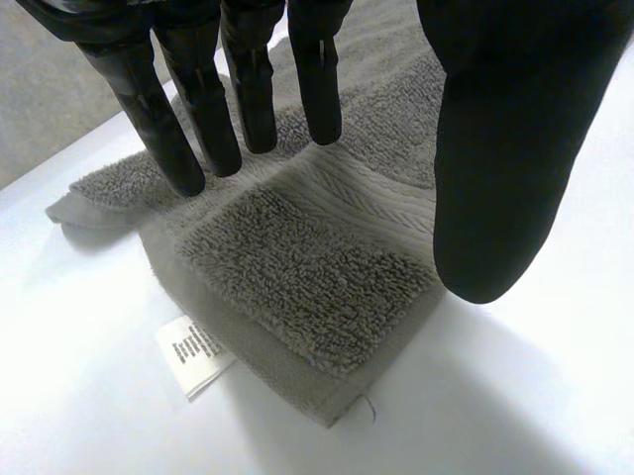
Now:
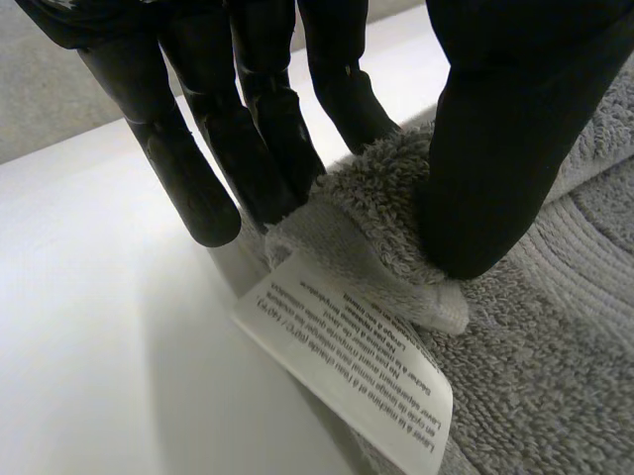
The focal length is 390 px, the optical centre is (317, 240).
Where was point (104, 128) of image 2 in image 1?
[95, 131]
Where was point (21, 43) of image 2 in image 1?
[15, 72]
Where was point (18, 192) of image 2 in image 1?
[36, 189]
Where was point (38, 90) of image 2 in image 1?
[36, 109]
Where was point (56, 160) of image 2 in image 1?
[61, 161]
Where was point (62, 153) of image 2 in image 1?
[65, 156]
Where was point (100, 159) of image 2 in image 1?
[94, 152]
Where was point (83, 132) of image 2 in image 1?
[80, 137]
